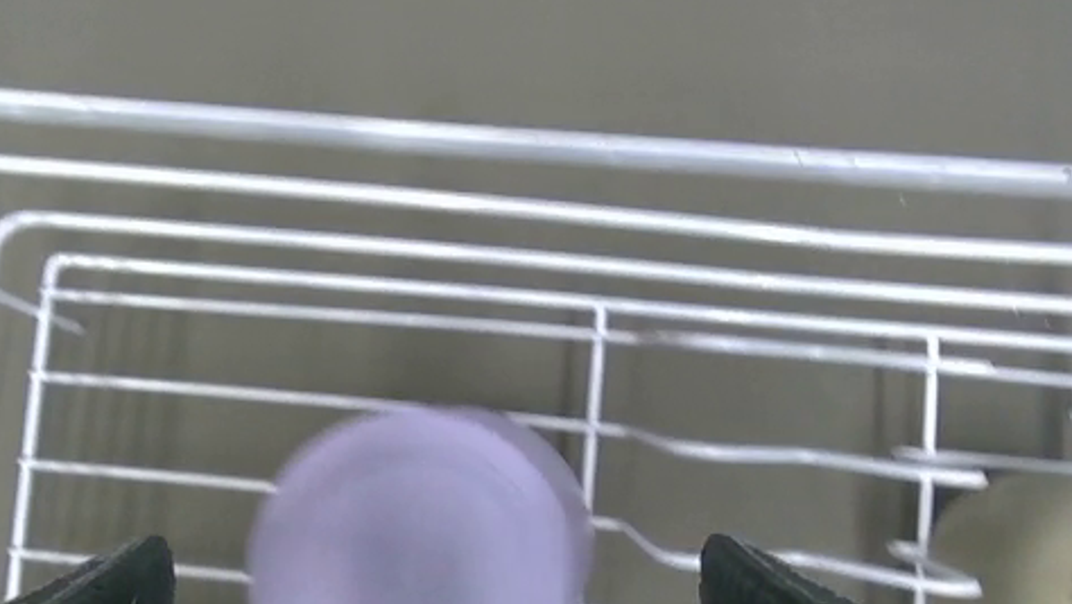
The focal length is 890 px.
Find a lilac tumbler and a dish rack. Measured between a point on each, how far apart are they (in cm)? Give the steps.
Lilac tumbler: pixel (419, 553), depth ≈ 15.6 cm
Dish rack: pixel (555, 279), depth ≈ 31.9 cm
Offset in the image plane ≈ 8.7 cm
Depth offset = 31.9 − 15.6 = 16.3 cm
Total distance = √(offset in the image plane² + depth offset²) = √(8.7² + 16.3²) = 18.5 cm
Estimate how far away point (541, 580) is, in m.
0.156
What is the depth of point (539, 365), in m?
0.317
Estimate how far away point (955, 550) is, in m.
0.271
